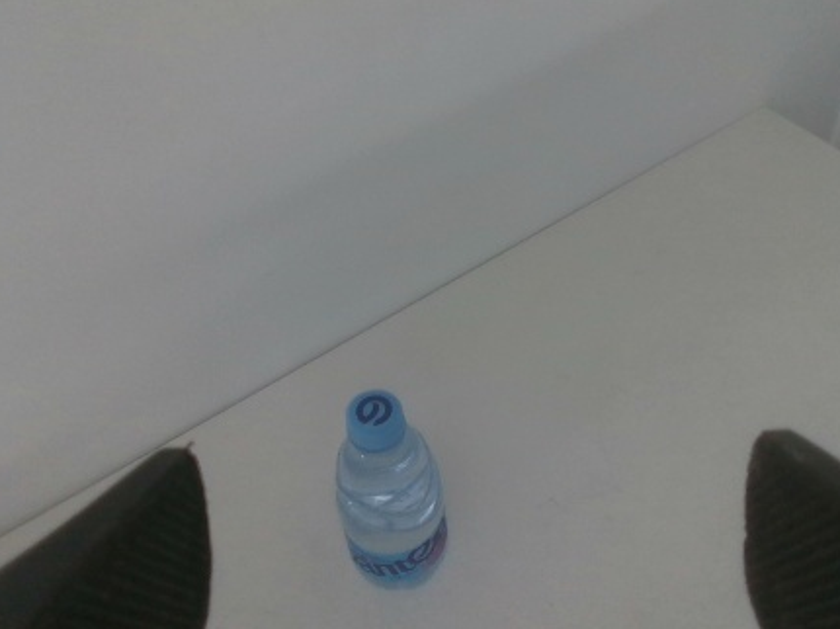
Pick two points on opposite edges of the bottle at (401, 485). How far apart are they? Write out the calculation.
True size ≈ 5.9 cm
Edges: (339, 501), (437, 477)
Apparent size = √((437 − 339)² + (501 − 477)²) = 101 px
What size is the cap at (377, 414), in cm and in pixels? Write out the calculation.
True size ≈ 3.2 cm
Edges: (377, 391), (377, 450)
Apparent size = 450 − 391 = 59 px
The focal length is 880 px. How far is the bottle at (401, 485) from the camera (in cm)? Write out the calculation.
Depth = focal length × true size ÷ apparent size = 880 × 5.9 ÷ 101 = 51.4 cm
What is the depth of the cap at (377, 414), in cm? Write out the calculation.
Depth = focal length × true size ÷ apparent size = 880 × 3.2 ÷ 59 = 47.7 cm
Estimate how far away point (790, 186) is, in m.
0.841
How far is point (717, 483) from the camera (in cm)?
63.4
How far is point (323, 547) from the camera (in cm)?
63.5
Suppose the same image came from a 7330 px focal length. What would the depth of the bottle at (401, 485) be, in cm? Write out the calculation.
Depth = focal length × true size ÷ apparent size = 7330 × 5.9 ÷ 101 = 428.2 cm
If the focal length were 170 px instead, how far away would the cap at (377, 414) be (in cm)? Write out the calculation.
Depth = focal length × true size ÷ apparent size = 170 × 3.2 ÷ 59 = 9.2 cm
